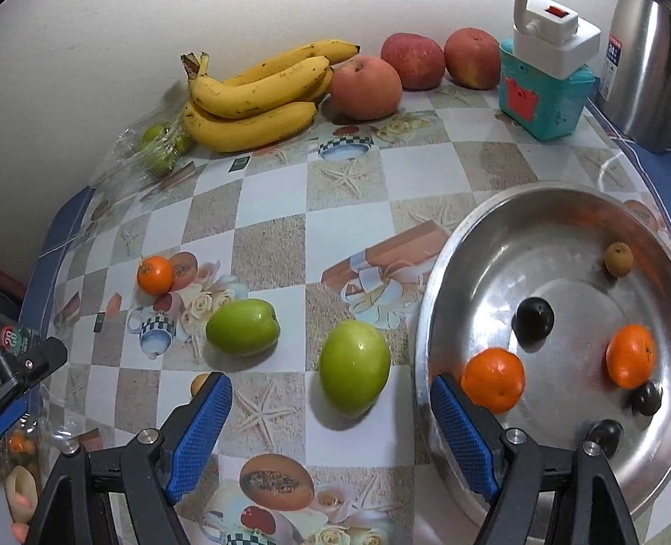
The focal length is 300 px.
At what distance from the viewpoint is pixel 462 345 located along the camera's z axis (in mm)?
162

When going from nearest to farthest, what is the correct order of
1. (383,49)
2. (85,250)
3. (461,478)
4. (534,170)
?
(461,478) → (534,170) → (383,49) → (85,250)

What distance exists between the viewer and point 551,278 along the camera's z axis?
6.56 inches

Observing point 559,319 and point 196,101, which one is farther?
point 196,101

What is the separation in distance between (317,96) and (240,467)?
1.187ft

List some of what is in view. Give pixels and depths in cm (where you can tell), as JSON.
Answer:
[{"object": "steel bowl", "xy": [432, 333], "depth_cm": 14.6}, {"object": "small brown fruit", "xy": [199, 383]}, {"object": "steel kettle", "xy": [644, 58]}, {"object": "large green fruit", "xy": [355, 369], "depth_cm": 14.5}, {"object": "white plug", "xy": [555, 45]}]

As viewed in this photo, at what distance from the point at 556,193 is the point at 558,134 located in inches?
4.66

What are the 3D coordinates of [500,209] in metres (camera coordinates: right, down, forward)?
(0.106, -0.043, 0.167)

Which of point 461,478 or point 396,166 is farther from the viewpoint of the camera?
point 396,166

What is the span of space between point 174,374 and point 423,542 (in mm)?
222

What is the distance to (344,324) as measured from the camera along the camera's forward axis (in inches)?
6.30

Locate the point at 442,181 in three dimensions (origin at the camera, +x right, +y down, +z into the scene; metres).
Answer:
(0.086, -0.075, 0.221)

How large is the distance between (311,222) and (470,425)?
0.19m

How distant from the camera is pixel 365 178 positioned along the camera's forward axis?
0.24m

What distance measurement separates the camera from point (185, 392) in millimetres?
197

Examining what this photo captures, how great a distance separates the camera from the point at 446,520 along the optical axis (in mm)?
118

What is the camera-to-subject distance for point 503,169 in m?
0.21

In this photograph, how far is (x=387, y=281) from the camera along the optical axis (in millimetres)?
196
